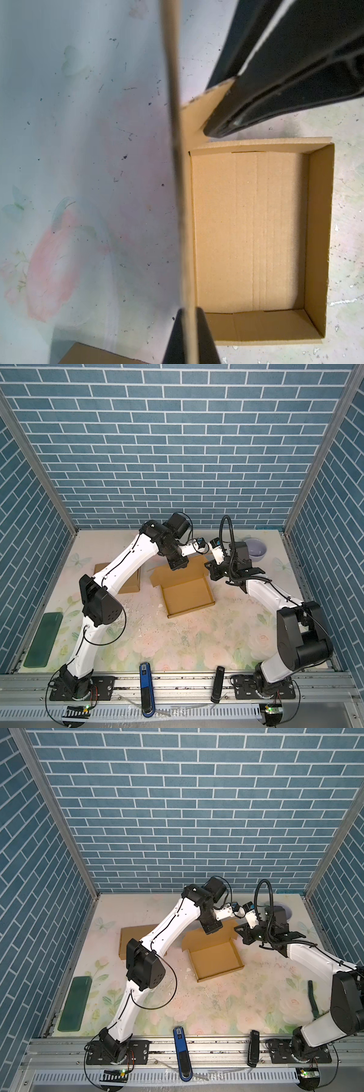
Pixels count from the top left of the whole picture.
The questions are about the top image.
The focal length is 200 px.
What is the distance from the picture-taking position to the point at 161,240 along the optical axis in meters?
0.268

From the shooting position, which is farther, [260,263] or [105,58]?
[105,58]

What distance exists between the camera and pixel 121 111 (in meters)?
0.272

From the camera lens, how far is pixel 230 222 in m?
0.245

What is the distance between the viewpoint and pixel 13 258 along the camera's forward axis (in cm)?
30.1

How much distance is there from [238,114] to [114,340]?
329 millimetres

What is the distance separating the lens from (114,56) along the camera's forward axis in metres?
0.272

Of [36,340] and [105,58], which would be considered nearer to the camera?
[105,58]

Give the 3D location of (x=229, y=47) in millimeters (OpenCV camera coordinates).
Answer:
(19, -49, 84)

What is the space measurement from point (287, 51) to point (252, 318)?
0.264m

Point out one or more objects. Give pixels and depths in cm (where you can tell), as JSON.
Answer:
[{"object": "bare tray floor", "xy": [252, 233], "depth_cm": 24.3}, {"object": "lid", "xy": [177, 158]}]

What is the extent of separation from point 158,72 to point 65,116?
134 millimetres

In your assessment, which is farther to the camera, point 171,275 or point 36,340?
point 36,340

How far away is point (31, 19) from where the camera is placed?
28.6cm

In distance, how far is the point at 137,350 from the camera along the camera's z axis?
0.276 meters

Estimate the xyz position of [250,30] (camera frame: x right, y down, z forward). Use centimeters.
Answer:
(2.5, -5.0, 7.6)

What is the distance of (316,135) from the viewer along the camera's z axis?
23.8 centimetres

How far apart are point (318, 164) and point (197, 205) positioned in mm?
140
